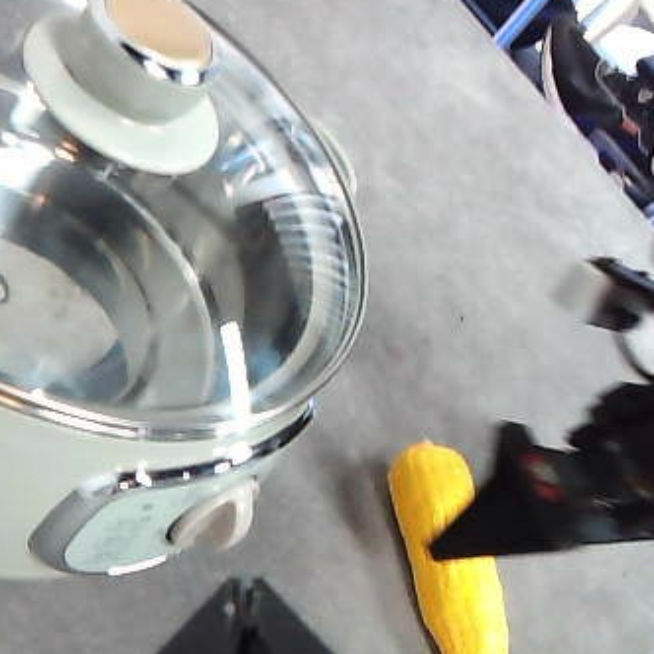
Prompt: From where this photo was taken, how far away is the corn?
1. 890mm
2. 464mm
3. 1705mm
Response: 2

Prompt: Would a move to the left bring the gripper in line with the corn?
1. No
2. Yes
Response: 1

